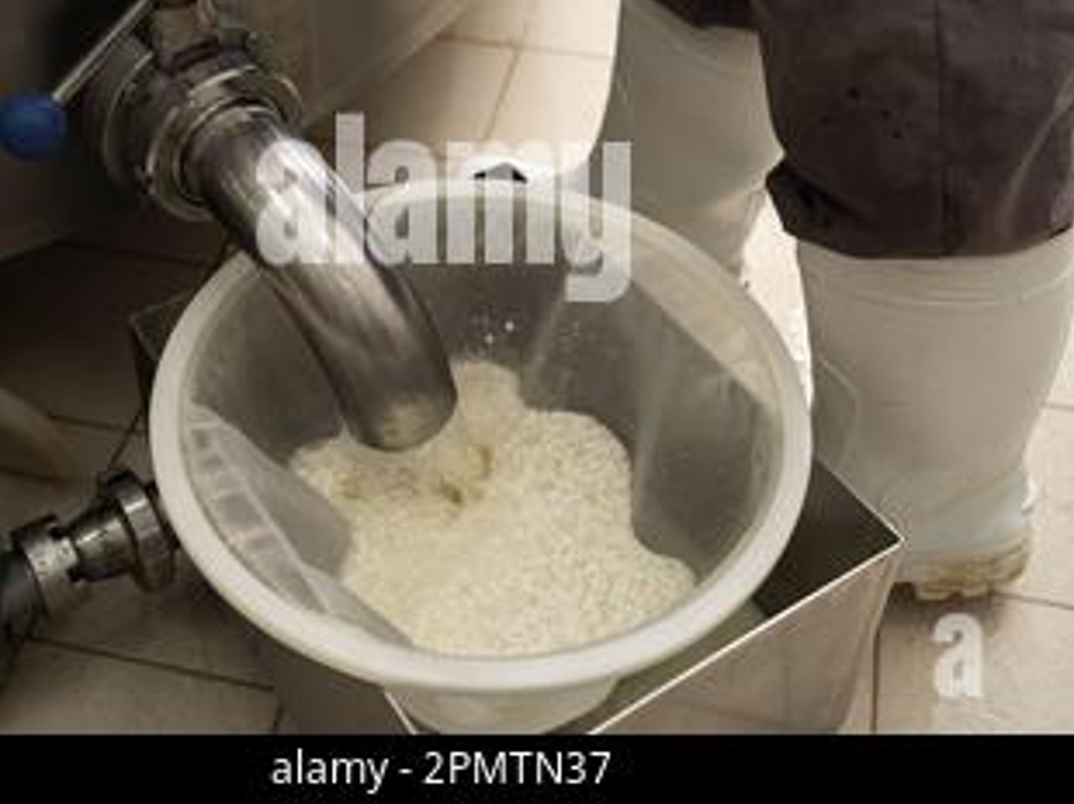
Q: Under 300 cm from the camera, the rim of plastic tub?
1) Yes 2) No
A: 1
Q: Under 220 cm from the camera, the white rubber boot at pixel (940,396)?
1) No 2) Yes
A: 2
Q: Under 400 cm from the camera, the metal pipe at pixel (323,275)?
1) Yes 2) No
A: 1
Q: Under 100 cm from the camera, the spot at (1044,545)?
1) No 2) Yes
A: 1
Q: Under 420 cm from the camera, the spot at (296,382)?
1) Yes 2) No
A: 1
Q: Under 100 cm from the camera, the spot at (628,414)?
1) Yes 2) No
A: 2
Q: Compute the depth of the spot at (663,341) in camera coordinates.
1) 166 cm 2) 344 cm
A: 1
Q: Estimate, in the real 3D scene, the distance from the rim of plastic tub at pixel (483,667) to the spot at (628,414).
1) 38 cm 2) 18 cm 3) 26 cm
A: 1
